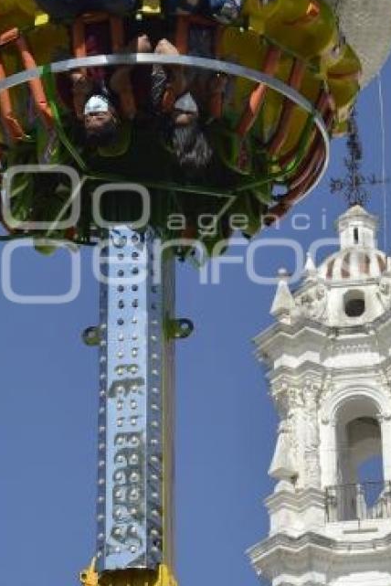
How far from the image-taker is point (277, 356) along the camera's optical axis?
196 ft

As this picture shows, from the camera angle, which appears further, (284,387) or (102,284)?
(284,387)

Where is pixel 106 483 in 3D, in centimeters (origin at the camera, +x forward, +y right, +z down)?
(1803, -70, 148)

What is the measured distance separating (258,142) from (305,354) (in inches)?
1548

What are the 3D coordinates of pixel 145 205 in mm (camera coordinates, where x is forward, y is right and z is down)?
(19830, -429, -755)

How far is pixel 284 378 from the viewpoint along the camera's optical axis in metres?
59.0

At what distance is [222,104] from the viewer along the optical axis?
19622 millimetres

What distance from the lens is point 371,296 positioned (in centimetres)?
6147

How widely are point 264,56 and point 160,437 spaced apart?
3.67 m

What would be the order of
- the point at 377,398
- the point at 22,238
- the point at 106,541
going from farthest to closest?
the point at 377,398
the point at 22,238
the point at 106,541

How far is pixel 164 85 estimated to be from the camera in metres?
19.3

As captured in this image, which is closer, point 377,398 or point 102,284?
point 102,284

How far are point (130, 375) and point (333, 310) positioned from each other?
4326 centimetres

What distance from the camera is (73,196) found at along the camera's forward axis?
2001 cm

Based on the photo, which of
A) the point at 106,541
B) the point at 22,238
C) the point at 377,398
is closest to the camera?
the point at 106,541

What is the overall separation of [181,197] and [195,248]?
1.72 feet

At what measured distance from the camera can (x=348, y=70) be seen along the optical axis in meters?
20.8

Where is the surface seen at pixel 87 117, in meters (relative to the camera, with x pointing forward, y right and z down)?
(19.22, -0.90, -1.46)

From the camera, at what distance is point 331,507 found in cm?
5648

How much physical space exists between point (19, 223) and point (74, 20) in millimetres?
2218

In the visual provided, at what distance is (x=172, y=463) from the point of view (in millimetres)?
18526

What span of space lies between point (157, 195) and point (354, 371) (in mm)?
39574
